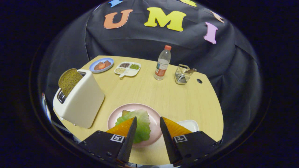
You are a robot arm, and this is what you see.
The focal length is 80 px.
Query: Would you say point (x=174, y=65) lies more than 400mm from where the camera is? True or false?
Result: true
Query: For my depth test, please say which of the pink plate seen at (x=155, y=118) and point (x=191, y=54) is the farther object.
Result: point (x=191, y=54)
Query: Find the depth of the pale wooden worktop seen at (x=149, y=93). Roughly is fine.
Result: 375mm
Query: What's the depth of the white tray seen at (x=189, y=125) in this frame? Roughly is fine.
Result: 254mm
